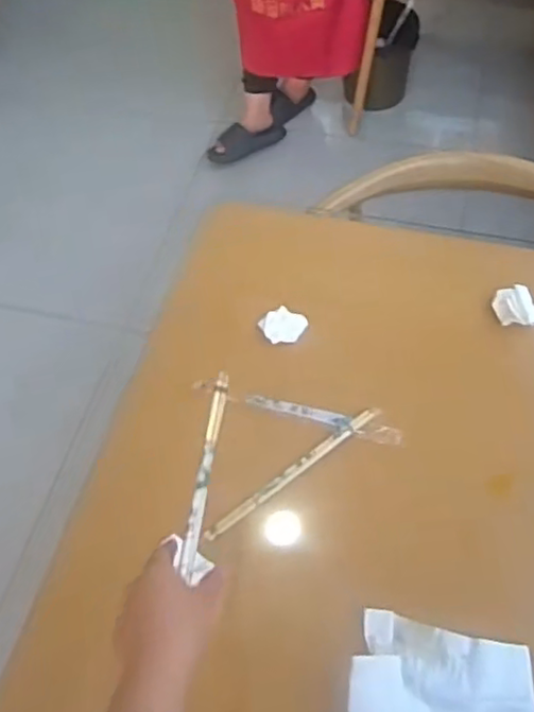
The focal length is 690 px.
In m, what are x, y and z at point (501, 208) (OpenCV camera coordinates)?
(0.584, -0.369, 1.652)

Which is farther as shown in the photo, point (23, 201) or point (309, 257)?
point (23, 201)

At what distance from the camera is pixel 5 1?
2.165 meters

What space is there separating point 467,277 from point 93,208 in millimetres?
1942

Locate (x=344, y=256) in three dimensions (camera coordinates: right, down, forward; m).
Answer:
(0.097, -0.126, 0.844)

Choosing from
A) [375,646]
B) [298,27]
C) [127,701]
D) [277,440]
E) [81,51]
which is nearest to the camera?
[127,701]

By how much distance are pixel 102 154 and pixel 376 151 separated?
1002mm

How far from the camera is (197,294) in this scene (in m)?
0.841

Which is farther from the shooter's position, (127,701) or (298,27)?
(298,27)

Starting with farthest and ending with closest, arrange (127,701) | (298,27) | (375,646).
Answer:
(298,27) > (375,646) > (127,701)

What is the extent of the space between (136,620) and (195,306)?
390mm

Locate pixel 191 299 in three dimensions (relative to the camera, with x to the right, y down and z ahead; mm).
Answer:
(-90, -71, 840)

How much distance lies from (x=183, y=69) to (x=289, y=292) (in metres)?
1.804

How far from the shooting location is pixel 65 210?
8.184ft

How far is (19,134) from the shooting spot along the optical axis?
2.377 meters

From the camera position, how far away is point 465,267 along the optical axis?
0.827 metres

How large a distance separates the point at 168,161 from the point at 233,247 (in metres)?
1.774

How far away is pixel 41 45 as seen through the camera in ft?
7.430

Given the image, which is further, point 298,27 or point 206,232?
point 298,27

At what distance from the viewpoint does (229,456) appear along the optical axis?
0.774m

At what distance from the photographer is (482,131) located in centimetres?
196.0

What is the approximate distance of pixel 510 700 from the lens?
0.640m

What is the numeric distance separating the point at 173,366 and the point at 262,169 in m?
1.286
